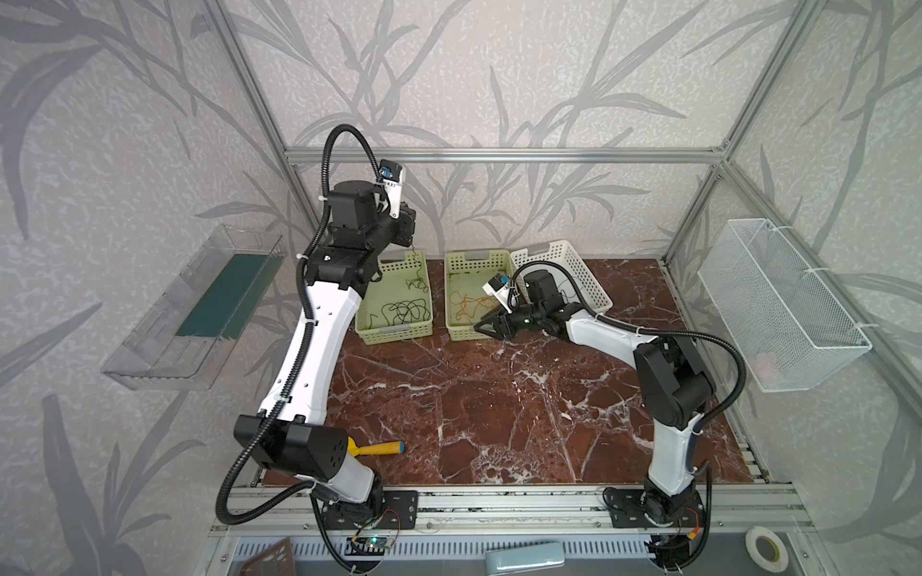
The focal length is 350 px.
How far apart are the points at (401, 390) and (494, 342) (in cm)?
28.8
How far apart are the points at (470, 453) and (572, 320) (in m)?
0.411
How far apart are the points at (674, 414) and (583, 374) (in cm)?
45.4
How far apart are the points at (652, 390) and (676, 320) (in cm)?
64.5
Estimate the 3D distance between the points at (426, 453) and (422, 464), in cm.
2.5
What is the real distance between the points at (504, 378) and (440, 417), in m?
0.194
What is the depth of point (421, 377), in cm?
95.2
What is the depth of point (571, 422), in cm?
87.9
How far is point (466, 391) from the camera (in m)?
0.928
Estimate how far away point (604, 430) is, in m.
0.864
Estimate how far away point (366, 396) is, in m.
0.920
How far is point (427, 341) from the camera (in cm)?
102.6
